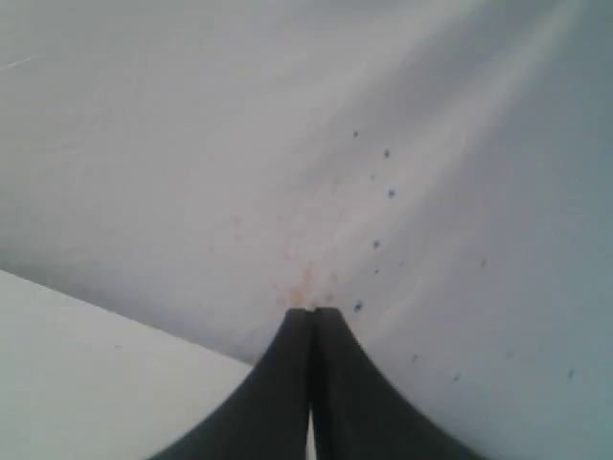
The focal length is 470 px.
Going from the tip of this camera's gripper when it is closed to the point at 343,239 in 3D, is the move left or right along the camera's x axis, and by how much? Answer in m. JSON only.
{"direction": "right", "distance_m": 0.060}

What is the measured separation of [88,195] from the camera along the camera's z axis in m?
0.77

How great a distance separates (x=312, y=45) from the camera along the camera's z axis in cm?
75.5

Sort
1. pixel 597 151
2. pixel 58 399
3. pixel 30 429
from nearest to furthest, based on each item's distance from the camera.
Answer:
pixel 30 429 → pixel 58 399 → pixel 597 151

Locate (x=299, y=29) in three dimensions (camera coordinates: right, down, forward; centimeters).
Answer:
(-1.0, -28.6, 75.4)

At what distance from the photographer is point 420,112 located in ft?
2.46

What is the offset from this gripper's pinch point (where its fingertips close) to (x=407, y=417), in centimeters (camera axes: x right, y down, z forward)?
(1.4, 0.0, -4.8)

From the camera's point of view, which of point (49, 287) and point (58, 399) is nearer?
point (58, 399)

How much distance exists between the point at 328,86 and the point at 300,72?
0.05m

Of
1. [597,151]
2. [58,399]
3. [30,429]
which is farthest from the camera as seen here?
[597,151]

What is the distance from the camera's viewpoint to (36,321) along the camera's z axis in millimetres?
647

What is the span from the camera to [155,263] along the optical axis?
2.537 feet

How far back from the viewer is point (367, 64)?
2.489 feet

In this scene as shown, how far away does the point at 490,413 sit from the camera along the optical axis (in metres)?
0.76

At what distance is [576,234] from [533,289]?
0.11 metres

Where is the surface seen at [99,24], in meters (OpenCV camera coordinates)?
(-0.330, -0.295, 0.762)

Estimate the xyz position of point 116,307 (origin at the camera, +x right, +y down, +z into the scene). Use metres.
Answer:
(-0.311, 0.161, 0.782)

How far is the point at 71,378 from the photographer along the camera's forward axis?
0.55m

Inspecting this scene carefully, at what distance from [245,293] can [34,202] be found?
0.38 meters

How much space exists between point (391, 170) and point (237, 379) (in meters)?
0.40

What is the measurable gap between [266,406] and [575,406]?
2.762 ft

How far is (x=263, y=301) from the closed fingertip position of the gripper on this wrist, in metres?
0.67

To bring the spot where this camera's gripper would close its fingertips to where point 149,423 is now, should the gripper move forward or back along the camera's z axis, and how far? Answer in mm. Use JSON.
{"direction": "forward", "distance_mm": 401}

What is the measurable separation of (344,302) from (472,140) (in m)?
0.33

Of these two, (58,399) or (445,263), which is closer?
(58,399)

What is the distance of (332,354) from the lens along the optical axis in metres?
0.09

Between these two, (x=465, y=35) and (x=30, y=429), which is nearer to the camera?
(x=30, y=429)
